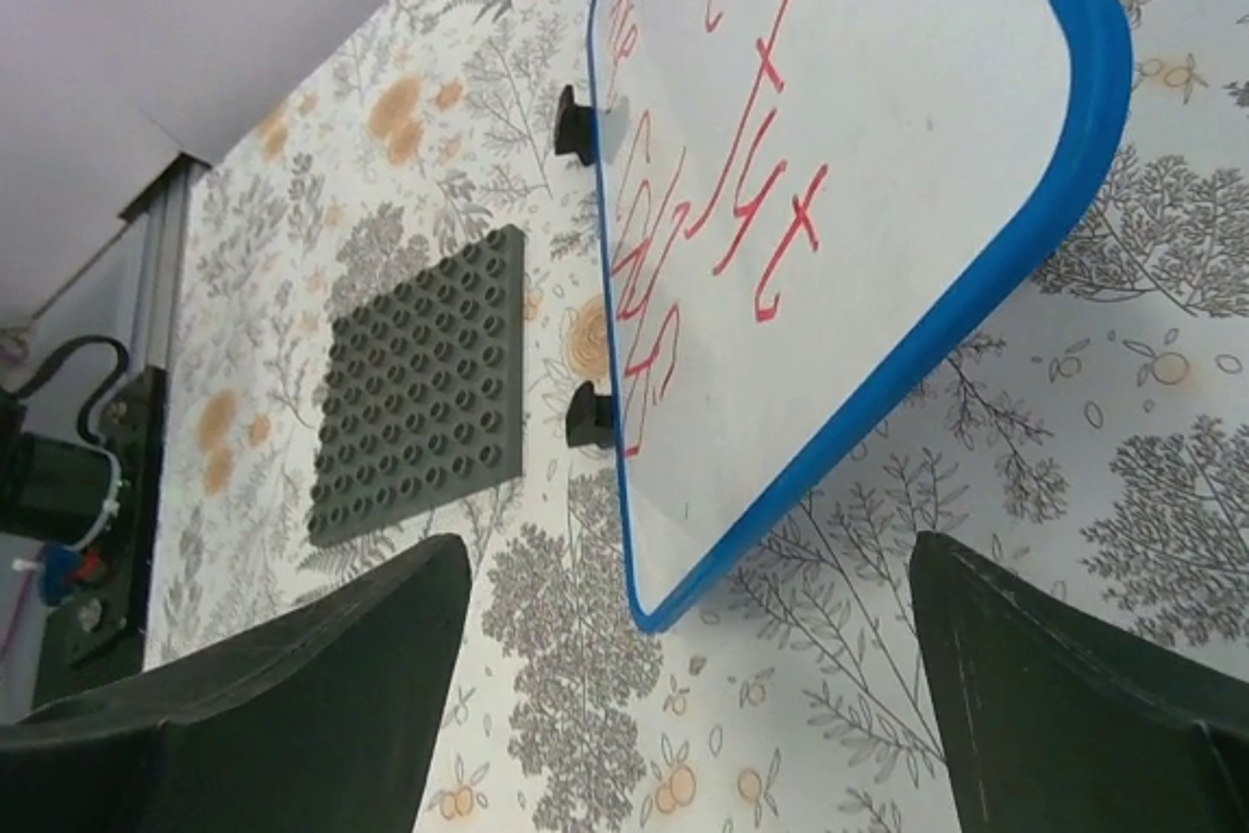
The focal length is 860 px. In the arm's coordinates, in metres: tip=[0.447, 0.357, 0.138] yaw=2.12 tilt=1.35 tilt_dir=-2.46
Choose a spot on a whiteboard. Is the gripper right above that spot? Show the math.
Whiteboard: pixel (862, 112)
Spot straight below the gripper: (912, 663)
Offset right in the picture ≈ 0.044 m (as if seen from straight overhead; perspective puts the point's pixel left of the landing spot)
Offset up in the picture ≈ 0.069 m
Picture right, in the arm's axes = (cos(yaw), sin(yaw)) = (cos(2.12), sin(2.12)) = (-0.522, 0.853)
Picture up, in the arm's axes = (-sin(yaw), cos(yaw)) = (-0.853, -0.522)
Move = offset right * picture right + offset up * picture up = 0.044 * (-0.522, 0.853) + 0.069 * (-0.853, -0.522) = (-0.082, 0.002) m
Goal = tip + move = (0.447, 0.357) + (-0.082, 0.002) = (0.365, 0.359) m
Length of the move = sqrt((-0.082)^2 + 0.002^2) = 0.082 m
Lined up (within 0.02 m)? 0.082 >= 0.02, so no
